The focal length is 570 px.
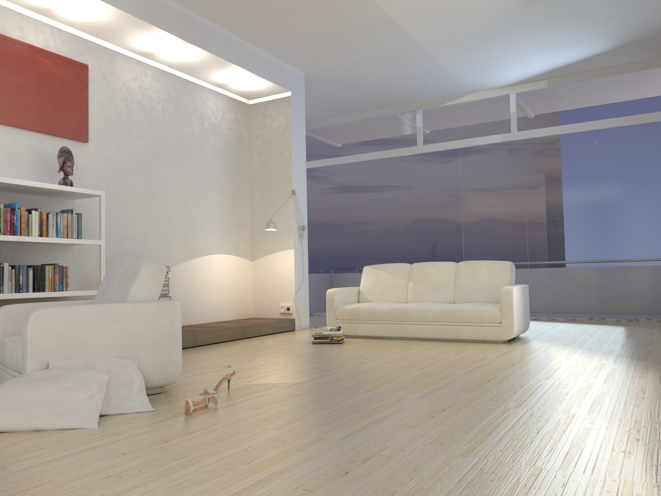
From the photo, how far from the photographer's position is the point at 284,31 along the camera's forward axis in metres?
6.69

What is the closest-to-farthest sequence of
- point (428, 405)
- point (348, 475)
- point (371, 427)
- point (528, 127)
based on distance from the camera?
1. point (348, 475)
2. point (371, 427)
3. point (428, 405)
4. point (528, 127)

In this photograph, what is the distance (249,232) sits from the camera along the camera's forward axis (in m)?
8.00

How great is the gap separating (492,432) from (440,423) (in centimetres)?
26

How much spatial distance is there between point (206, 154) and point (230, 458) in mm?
5580

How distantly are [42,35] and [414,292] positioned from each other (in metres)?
4.70

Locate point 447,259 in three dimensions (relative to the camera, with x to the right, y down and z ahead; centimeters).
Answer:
(300, 31, 1475)

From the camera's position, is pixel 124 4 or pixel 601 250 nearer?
pixel 124 4

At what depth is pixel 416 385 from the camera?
3.66m

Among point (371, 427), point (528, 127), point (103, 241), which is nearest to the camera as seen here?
point (371, 427)

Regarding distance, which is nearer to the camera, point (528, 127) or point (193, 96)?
point (193, 96)

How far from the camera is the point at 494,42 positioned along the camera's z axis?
23.4 ft

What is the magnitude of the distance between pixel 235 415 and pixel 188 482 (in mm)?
962

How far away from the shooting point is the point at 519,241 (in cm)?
874

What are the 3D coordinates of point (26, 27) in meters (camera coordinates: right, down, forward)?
(-2.80, -2.03, 5.28)

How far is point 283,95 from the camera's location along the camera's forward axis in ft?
25.7

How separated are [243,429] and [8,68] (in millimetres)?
4204

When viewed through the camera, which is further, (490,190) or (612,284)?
(490,190)

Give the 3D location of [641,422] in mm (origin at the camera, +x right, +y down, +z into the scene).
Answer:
(1451, 811, 2667)

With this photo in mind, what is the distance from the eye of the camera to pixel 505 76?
8.39m

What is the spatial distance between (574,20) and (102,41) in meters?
5.25

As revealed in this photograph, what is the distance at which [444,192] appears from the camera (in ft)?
48.7

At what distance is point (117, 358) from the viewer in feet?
10.8
